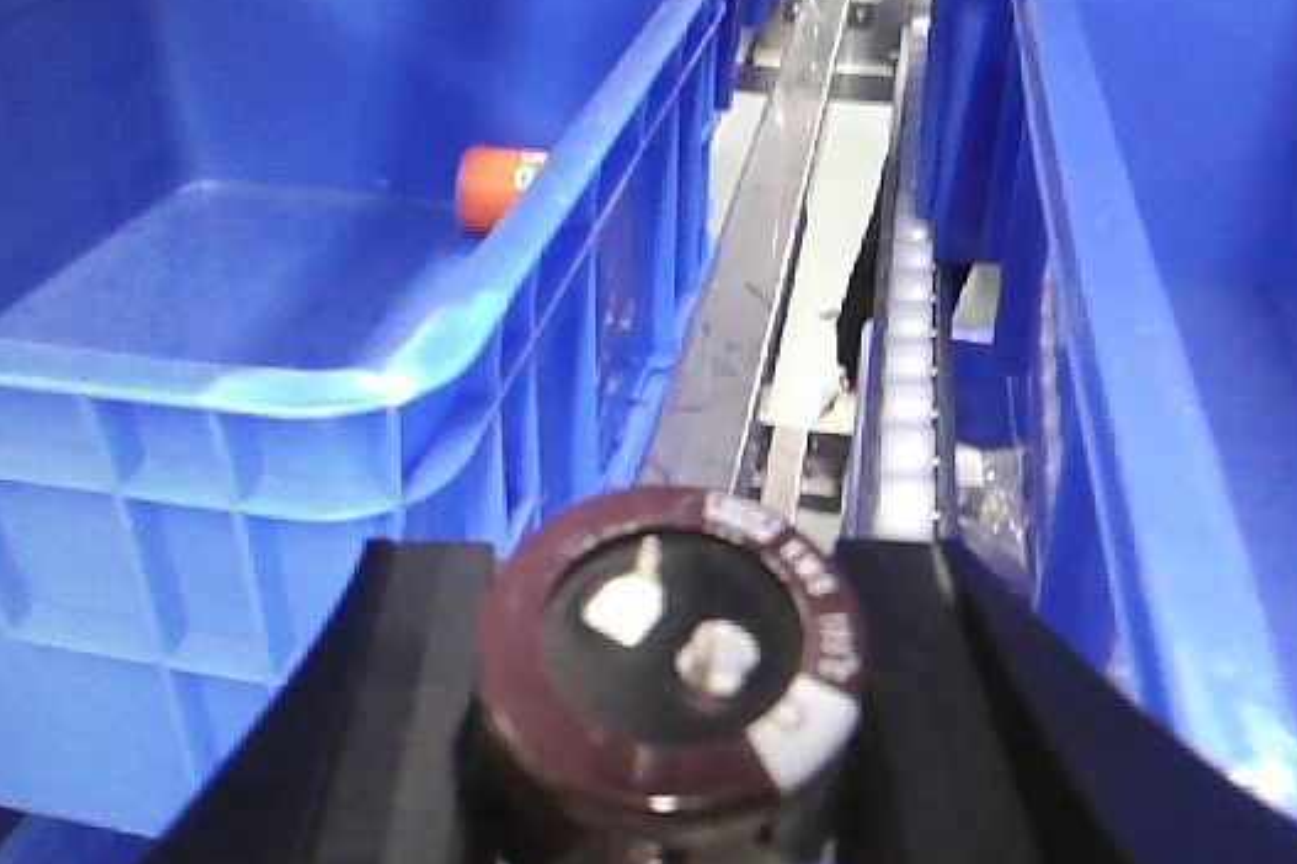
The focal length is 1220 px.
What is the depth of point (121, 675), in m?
0.29
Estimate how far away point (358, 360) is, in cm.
53.7
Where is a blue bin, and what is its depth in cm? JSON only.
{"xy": [200, 343], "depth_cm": 54.3}
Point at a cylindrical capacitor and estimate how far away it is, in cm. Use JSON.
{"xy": [670, 683], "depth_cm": 8.4}
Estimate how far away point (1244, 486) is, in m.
0.48
